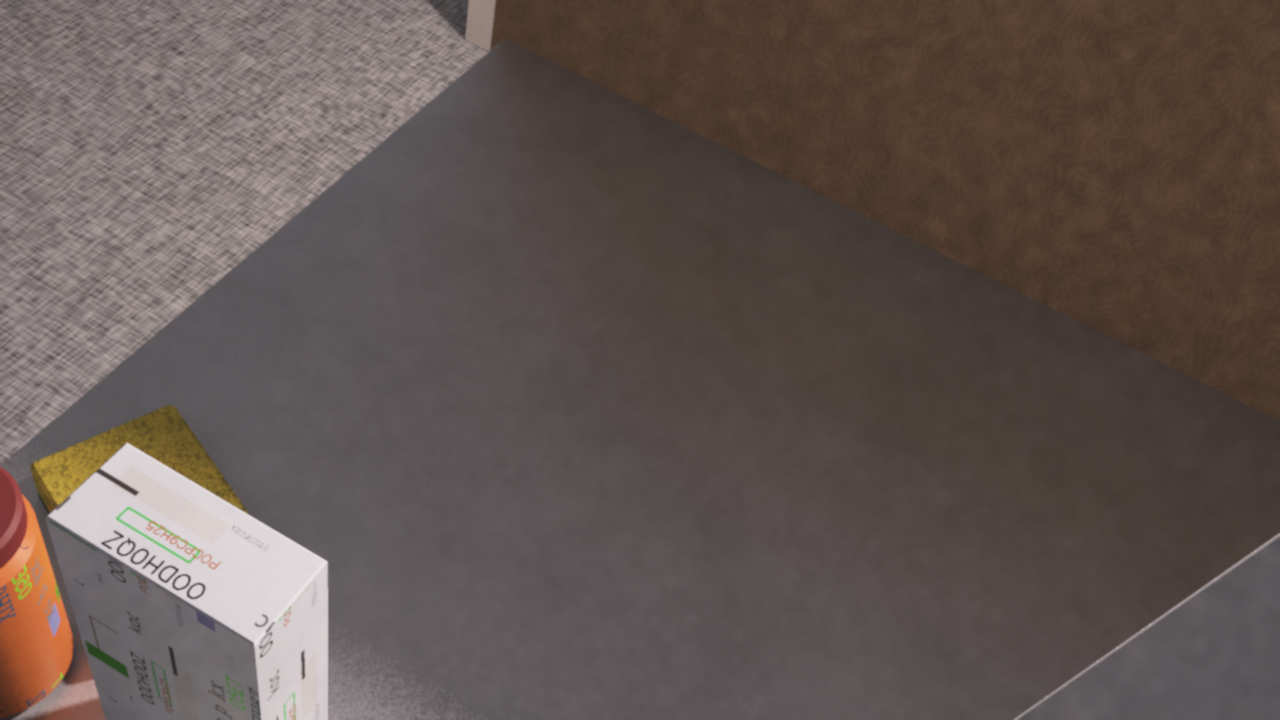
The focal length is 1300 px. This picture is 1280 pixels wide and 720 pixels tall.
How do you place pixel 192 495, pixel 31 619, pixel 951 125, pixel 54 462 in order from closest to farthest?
pixel 192 495 < pixel 31 619 < pixel 54 462 < pixel 951 125

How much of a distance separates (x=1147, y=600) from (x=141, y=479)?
1.778ft

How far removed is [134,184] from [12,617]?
170.5cm

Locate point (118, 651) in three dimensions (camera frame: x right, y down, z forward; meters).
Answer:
(-0.197, 0.110, 0.489)

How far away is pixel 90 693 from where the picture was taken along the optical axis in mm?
586

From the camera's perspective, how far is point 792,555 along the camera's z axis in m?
0.703

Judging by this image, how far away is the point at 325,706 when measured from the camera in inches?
20.71

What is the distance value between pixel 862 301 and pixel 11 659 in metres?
0.531

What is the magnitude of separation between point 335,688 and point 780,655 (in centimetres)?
22.1

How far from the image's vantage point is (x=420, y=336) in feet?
2.476

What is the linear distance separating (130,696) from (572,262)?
1.285 ft

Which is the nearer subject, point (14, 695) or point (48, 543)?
point (14, 695)

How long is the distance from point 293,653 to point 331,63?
6.750 feet

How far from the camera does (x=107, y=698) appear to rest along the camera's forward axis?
1.751 ft

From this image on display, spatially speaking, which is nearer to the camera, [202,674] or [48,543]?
[202,674]

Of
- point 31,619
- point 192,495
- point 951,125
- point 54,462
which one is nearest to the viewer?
point 192,495

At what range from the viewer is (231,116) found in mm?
2225

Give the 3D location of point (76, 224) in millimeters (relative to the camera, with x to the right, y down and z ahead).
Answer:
(-872, -210, 2006)

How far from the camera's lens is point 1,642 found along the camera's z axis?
0.525m

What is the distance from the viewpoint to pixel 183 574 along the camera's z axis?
0.432 meters

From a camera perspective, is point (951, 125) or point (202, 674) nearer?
point (202, 674)

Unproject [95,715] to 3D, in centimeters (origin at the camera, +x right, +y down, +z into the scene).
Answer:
(-24.3, 15.9, 58.0)

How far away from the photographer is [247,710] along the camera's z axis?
462mm
